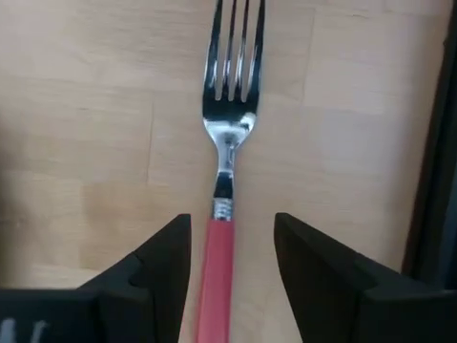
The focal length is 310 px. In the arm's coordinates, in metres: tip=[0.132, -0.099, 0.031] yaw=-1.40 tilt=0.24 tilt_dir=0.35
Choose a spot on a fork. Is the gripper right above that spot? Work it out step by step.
Fork: pixel (225, 162)
Where the gripper would land: (227, 205)
Offset right in the picture ≈ -0.001 m
Offset up in the picture ≈ 0.018 m
Picture right, in the arm's axes = (cos(yaw), sin(yaw)) = (cos(-1.40), sin(-1.40)) = (0.170, -0.985)
Picture up, in the arm's axes = (-sin(yaw), cos(yaw)) = (0.985, 0.170)
Move = offset right × picture right + offset up × picture up = -0.001 × (0.170, -0.985) + 0.018 × (0.985, 0.170) = (0.018, 0.004) m
New position = tip + move = (0.132, -0.099) + (0.018, 0.004) = (0.150, -0.095) m
Distance to move = √(0.018² + 0.004²) = 0.018 m
Lined up (within 0.02 m)? 0.018 < 0.02, so yes
